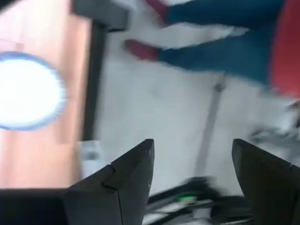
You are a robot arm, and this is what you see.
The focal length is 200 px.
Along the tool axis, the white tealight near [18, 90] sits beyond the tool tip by 7 centimetres.
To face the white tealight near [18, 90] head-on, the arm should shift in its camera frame up.
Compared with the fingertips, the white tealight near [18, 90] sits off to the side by 15 centimetres to the left.
